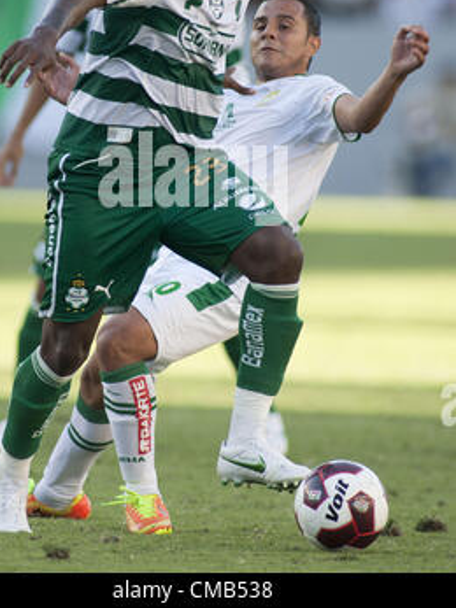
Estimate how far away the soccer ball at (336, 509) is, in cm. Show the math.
Endpoints: (293, 504), (388, 504)
Real size: about 29.9 cm
Apparent size = 388 - 293 = 95 px
Focal length: about 3130 px
Distance from the camera = focal length * real size / apparent size = 3130 * 29.9 / 95 = 985.1 cm
